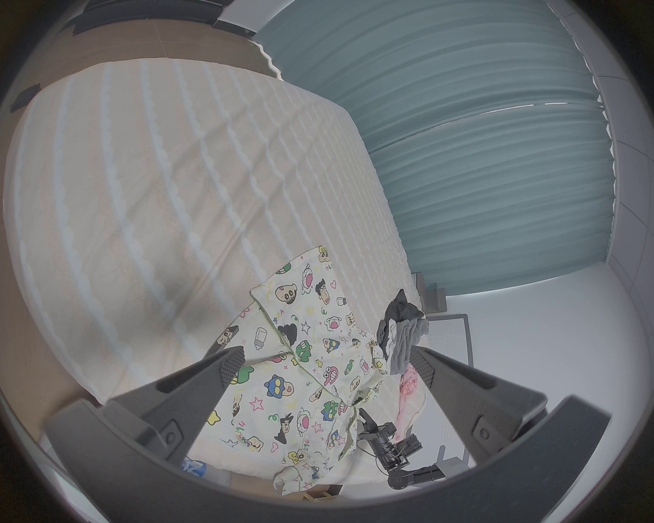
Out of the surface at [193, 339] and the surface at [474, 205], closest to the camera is the surface at [193, 339].
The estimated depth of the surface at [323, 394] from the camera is 349 mm.
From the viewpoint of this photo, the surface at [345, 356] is 447 mm away.
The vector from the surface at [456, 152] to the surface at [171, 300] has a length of 1639 mm.
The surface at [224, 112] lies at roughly 261 mm from the camera.
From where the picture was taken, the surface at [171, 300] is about 171 mm away.
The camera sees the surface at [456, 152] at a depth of 982 mm.
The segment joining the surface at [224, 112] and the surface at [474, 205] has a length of 1663 mm.
